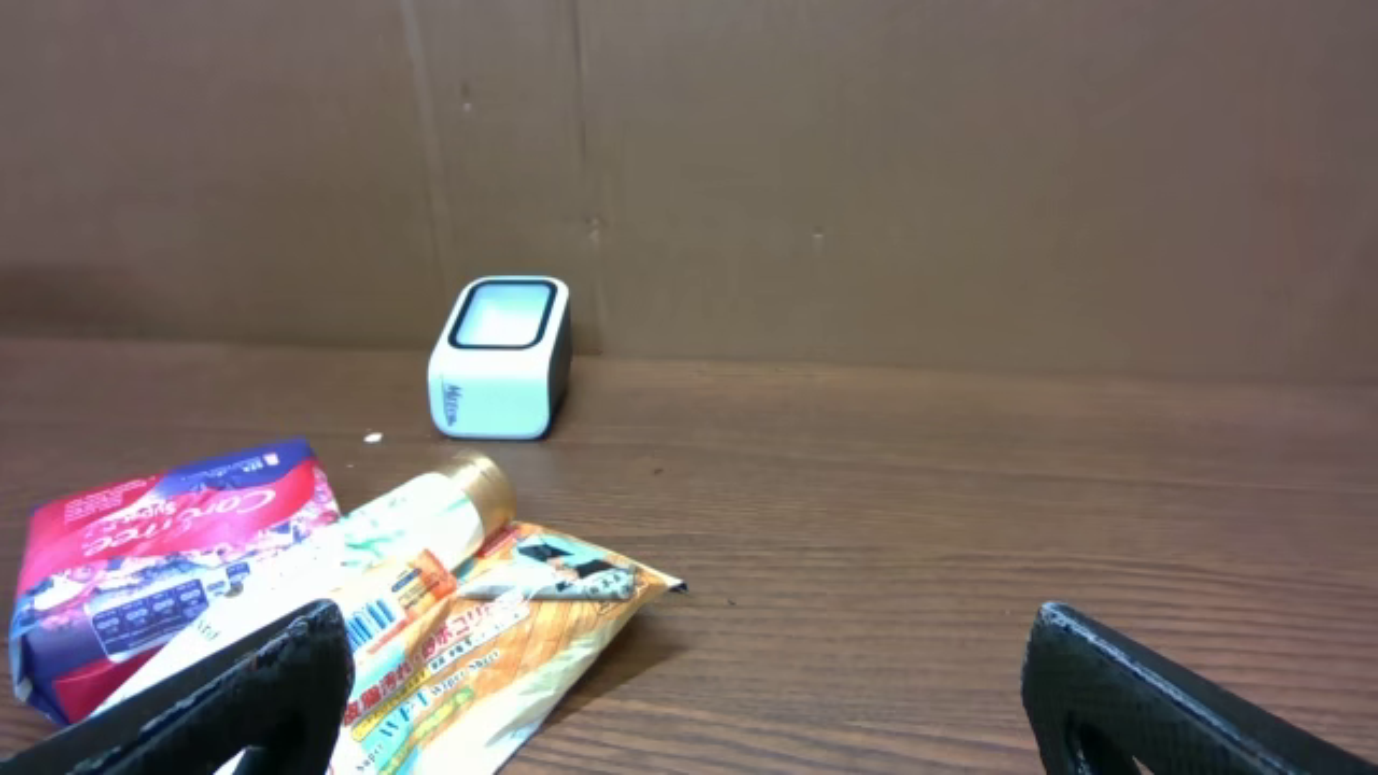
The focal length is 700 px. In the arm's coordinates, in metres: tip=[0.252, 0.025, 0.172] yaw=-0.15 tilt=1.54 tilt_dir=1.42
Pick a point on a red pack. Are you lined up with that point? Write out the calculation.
Red pack: at (145, 545)
Spot straight below the gripper: below the picture
Error right in the picture ~ -0.249 m
Error up in the picture ~ 0.179 m
Picture right, in the arm's axes = (cos(yaw), sin(yaw)) = (cos(-0.15), sin(-0.15)) = (0.989, -0.149)
Picture up, in the arm's axes = (-sin(yaw), cos(yaw)) = (0.149, 0.989)
Move = error right * picture right + error up * picture up = -0.249 * (0.989, -0.149) + 0.179 * (0.149, 0.989) = (-0.220, 0.214) m
Target = tip + move = (0.252, 0.025) + (-0.220, 0.214) = (0.032, 0.239) m
Length of the move = sqrt((-0.220)**2 + 0.214**2) = 0.307 m
Lined up (within 0.02 m)? 0.307 >= 0.02, so no
